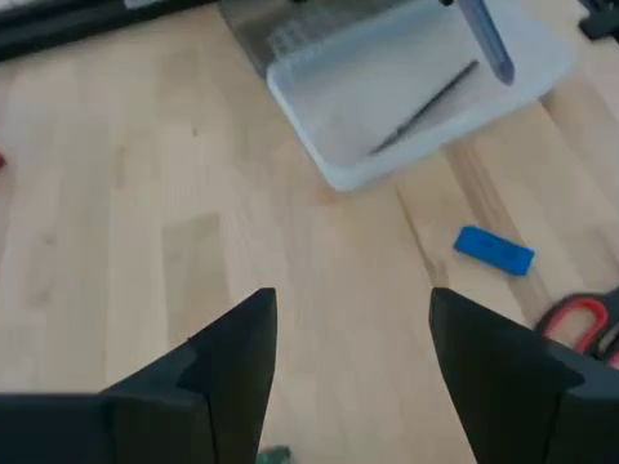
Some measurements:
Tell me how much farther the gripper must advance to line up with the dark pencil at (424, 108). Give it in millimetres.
268 millimeters

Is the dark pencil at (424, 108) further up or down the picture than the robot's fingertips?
up

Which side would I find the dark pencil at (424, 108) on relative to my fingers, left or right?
right

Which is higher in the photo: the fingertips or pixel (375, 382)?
the fingertips

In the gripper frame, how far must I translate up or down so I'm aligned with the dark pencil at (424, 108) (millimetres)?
up: 36 millimeters

